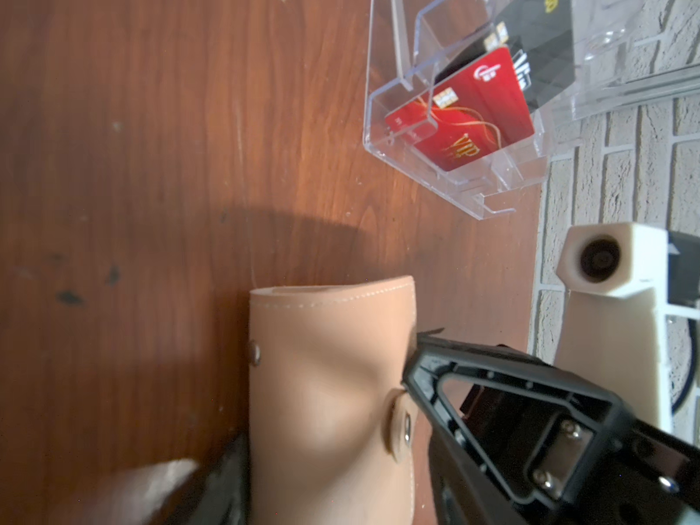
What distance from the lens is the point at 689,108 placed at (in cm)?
56.6

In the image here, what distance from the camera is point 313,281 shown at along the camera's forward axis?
116mm

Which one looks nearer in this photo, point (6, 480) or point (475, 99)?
point (6, 480)

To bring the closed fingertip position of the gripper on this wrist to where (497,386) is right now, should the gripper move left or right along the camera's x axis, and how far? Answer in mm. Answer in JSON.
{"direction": "right", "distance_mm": 67}

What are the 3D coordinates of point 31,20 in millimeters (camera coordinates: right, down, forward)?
(-59, -42, 54)

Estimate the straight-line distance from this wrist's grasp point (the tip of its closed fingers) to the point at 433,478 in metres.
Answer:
0.033

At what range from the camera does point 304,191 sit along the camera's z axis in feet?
0.358

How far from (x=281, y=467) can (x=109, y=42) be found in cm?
10.6

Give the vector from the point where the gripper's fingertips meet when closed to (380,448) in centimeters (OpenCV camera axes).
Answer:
(1.3, 0.5, 0.3)

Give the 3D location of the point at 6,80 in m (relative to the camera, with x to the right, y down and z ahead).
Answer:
(-0.062, -0.031, 0.052)

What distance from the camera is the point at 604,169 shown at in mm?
622

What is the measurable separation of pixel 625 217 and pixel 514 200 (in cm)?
35.4

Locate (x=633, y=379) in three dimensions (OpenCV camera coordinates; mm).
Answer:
(124, 48, 131)

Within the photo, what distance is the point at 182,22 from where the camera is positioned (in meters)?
0.074

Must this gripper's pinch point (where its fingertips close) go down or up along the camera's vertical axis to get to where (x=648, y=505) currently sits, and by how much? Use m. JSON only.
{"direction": "down", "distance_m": 0.031}

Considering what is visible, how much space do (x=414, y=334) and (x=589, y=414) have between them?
0.274 ft

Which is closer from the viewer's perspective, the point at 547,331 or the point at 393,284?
the point at 393,284

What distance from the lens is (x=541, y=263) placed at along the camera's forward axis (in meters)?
0.660

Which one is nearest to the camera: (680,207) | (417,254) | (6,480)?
(6,480)

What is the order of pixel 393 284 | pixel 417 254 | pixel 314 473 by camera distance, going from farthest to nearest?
pixel 417 254, pixel 393 284, pixel 314 473

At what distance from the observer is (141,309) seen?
0.069m

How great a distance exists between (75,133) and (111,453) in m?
0.067

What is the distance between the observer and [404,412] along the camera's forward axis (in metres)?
0.103

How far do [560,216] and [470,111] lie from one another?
25.23 inches

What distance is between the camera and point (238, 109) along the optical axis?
8.7cm
